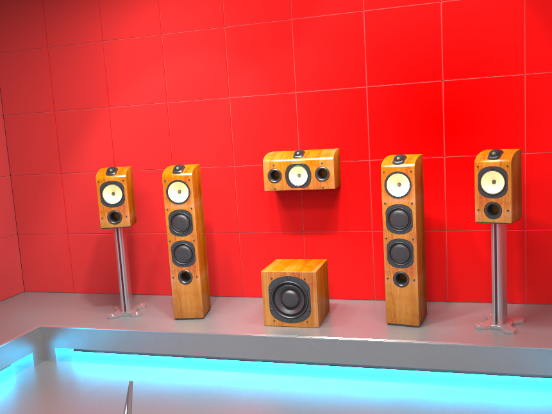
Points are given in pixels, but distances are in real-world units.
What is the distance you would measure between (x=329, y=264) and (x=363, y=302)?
0.36m

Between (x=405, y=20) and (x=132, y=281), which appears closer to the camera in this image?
(x=405, y=20)

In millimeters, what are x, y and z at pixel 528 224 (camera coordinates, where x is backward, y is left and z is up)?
(-3681, -1648, -115)

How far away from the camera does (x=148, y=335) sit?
12.1ft

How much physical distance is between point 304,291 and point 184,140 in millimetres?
1552

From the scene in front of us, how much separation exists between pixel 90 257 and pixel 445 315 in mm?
2833

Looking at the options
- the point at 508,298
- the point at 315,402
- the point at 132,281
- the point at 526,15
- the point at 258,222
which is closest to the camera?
the point at 315,402

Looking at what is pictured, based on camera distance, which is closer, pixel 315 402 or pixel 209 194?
pixel 315 402

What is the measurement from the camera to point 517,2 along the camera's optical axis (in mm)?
3523

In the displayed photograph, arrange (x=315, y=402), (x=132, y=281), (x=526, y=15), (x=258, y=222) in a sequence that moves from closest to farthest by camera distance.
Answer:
(x=315, y=402)
(x=526, y=15)
(x=258, y=222)
(x=132, y=281)

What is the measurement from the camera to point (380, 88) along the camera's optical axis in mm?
3833

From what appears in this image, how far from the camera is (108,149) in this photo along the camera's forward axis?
4.50m

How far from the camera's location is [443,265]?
388 centimetres

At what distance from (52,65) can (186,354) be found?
2.55 metres

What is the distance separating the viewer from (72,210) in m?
4.67

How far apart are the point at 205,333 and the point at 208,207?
3.57 ft

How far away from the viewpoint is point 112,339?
3.79m

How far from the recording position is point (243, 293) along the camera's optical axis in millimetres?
4334

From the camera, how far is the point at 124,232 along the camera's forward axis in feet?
13.3

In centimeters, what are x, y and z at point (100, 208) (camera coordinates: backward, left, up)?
(-392, 120, -1)

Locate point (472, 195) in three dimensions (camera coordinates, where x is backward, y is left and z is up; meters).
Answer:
(-3.76, -1.30, 0.08)

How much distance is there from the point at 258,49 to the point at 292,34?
10.4 inches
